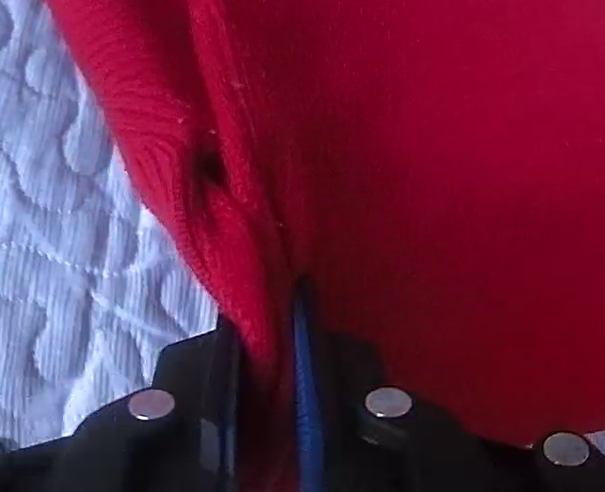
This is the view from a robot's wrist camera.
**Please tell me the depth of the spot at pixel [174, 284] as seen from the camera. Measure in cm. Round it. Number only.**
18

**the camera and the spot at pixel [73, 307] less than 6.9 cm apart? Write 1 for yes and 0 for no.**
0

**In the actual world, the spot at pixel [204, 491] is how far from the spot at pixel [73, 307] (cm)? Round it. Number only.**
11

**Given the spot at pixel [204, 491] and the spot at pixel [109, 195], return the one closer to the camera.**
spot at pixel [204, 491]

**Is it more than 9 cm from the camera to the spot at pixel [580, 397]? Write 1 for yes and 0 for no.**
1

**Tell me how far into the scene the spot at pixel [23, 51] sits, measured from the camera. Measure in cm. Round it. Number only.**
17

